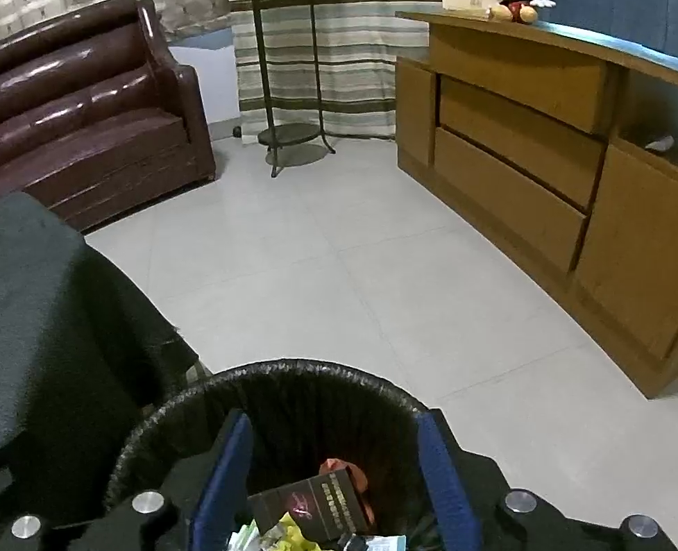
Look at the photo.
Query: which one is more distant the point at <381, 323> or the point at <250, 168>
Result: point at <250, 168>
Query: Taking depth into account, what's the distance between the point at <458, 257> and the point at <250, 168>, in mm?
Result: 1061
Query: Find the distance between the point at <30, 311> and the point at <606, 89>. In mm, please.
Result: 918
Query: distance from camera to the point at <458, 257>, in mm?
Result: 1223
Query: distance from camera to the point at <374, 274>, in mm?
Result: 1192
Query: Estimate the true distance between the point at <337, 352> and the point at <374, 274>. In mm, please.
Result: 301
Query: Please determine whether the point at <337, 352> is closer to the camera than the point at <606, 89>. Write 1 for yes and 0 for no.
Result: 0
